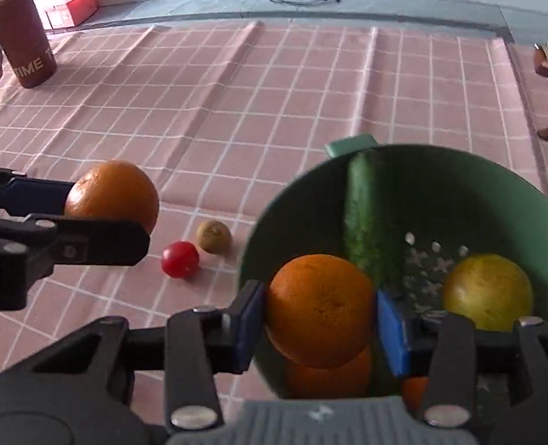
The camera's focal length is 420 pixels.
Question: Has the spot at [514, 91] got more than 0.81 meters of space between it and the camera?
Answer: no

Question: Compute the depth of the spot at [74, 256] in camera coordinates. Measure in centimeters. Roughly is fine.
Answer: around 13 centimeters

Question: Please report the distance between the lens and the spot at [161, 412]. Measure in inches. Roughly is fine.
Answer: around 10 inches

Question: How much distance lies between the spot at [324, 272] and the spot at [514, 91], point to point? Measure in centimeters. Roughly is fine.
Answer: around 40 centimeters

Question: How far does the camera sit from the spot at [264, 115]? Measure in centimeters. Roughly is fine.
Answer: around 43 centimeters

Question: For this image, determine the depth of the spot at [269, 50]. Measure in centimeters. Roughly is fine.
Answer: around 51 centimeters

